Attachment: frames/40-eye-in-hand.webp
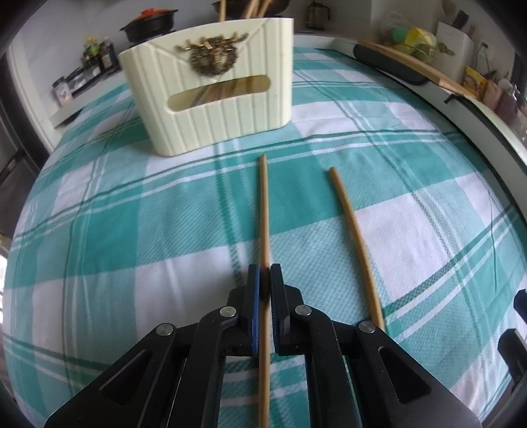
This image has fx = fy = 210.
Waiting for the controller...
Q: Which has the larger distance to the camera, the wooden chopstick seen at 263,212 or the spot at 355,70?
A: the spot at 355,70
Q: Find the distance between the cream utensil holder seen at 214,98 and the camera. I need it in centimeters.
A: 16.3 centimeters
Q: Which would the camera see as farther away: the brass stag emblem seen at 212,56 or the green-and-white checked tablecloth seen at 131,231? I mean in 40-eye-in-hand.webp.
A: the green-and-white checked tablecloth
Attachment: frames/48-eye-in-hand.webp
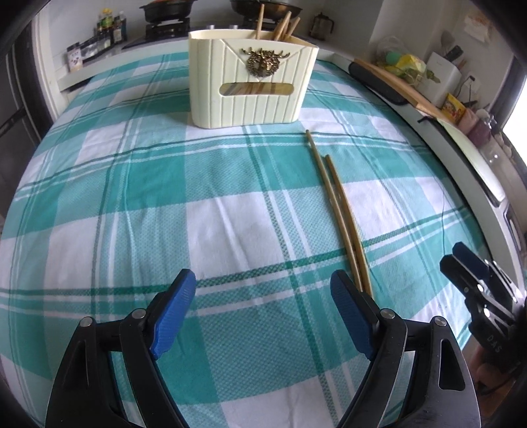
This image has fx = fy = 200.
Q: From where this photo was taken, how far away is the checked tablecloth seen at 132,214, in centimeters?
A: 16.8 centimeters
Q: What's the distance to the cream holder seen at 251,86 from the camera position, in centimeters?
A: 20.9 centimeters
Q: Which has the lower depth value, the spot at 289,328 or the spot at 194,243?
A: the spot at 289,328
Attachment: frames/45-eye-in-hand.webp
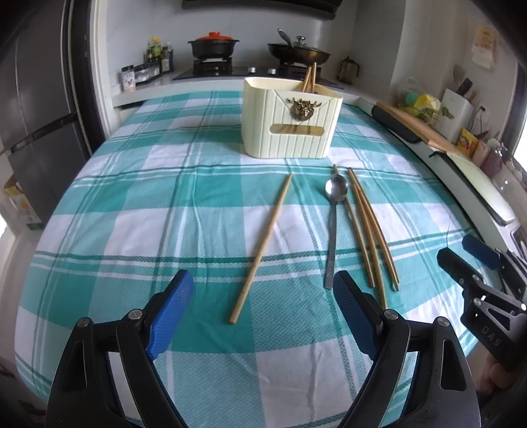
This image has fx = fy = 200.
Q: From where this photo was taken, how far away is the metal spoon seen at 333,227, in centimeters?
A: 25.0 centimeters
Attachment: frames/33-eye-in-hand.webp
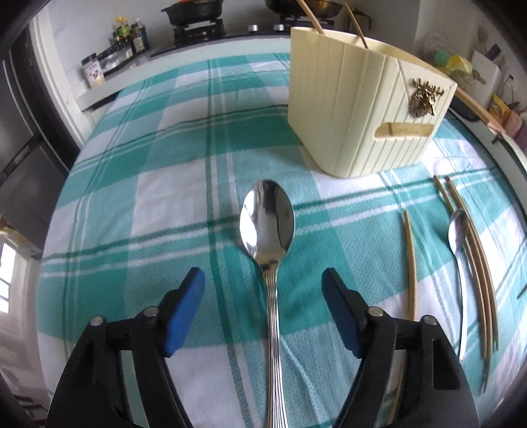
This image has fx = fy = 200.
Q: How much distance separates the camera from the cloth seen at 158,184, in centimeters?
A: 18.8 centimeters
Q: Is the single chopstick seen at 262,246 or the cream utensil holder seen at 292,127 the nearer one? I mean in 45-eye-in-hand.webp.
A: the single chopstick
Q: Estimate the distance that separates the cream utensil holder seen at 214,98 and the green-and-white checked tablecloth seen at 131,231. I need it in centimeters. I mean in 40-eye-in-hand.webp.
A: 13.8 centimeters
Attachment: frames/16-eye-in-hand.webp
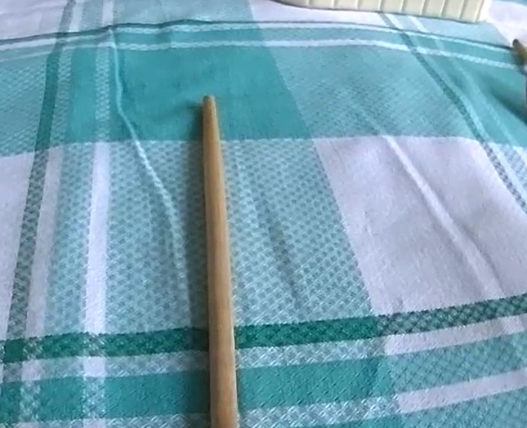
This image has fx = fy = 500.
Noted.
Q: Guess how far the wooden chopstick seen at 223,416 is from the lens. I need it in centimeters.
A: 10.8 centimeters
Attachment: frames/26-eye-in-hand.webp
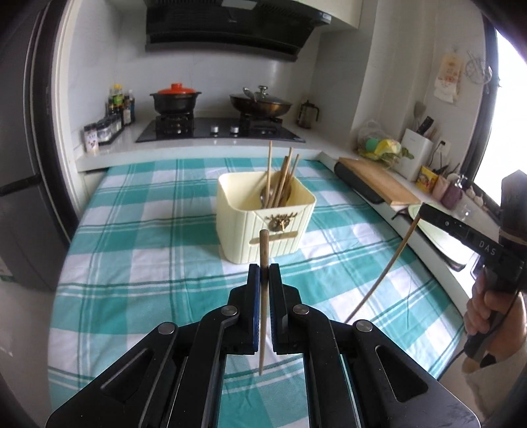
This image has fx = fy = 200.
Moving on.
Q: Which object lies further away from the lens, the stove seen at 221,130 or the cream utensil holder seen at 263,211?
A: the stove
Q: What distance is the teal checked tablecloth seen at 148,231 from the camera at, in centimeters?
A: 39.6 centimeters
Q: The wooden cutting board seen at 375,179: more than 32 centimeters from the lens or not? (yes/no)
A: yes
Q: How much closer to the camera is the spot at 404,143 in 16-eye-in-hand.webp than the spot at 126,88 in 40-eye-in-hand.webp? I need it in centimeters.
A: 21.3 centimeters
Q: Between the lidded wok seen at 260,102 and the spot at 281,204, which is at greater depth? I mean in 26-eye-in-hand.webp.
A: the lidded wok seen at 260,102
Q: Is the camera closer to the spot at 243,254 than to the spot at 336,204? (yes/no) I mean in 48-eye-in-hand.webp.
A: yes
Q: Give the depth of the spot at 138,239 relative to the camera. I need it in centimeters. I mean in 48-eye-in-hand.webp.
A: 15.7 centimeters
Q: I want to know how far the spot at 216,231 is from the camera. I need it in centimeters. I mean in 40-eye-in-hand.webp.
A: 14.5 centimeters
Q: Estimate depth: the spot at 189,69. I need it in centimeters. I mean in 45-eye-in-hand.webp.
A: 83.2 centimeters
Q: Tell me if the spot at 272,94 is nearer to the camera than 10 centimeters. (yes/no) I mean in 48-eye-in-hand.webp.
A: no
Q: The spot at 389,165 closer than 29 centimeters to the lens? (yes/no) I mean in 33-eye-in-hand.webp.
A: yes
